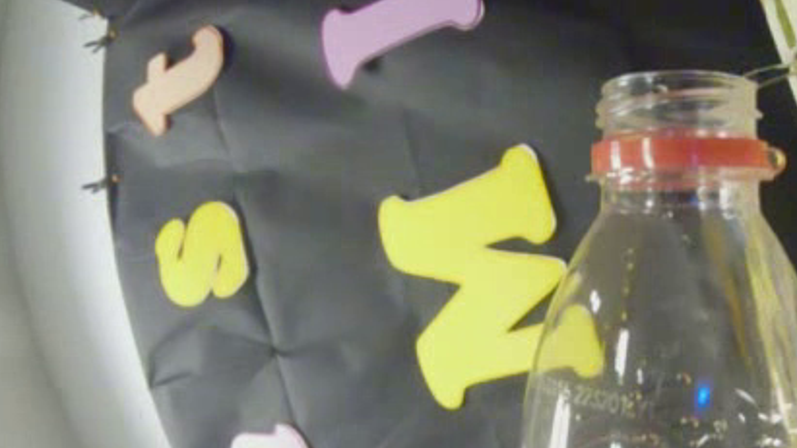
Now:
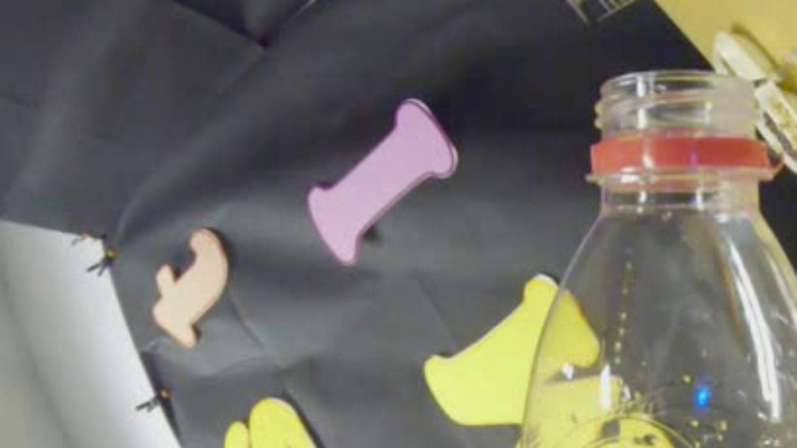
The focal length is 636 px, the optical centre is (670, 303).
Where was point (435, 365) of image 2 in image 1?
[392, 206]
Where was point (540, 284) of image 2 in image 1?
[521, 152]
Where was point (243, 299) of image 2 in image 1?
[224, 100]
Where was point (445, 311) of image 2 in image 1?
[419, 156]
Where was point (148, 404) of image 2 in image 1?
[95, 185]
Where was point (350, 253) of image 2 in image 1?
[346, 78]
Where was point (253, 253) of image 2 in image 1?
[251, 57]
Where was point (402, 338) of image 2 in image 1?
[368, 171]
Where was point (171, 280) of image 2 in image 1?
[162, 68]
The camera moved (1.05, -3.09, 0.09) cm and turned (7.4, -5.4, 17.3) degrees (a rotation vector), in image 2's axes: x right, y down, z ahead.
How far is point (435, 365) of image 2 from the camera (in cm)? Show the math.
In image 1: (392, 206)
Lens distortion: too large to triangulate
Depth by eye ≈ 93.4 cm
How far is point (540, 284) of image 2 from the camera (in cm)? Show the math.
In image 1: (521, 152)
Lens distortion: too large to triangulate
Depth by eye ≈ 87.9 cm
